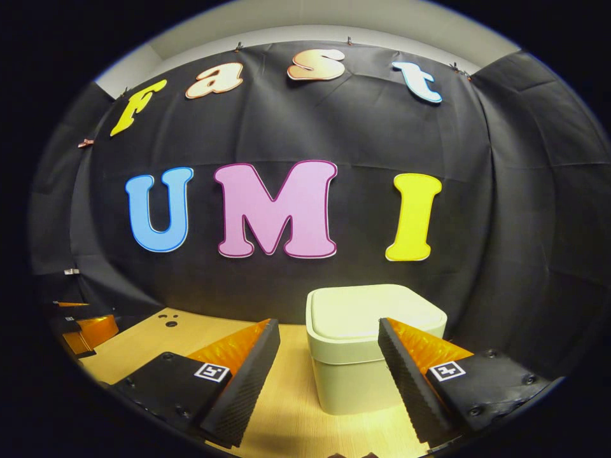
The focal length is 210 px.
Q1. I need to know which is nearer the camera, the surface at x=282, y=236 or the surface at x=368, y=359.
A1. the surface at x=368, y=359

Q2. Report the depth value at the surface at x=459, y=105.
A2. 0.475 metres

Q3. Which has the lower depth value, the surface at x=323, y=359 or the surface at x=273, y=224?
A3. the surface at x=323, y=359

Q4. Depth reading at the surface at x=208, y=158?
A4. 0.546 metres

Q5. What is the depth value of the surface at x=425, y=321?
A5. 0.226 metres

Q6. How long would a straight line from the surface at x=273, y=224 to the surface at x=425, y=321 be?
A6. 0.471 metres

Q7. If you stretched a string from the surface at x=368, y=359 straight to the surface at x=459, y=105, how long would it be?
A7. 0.940 metres

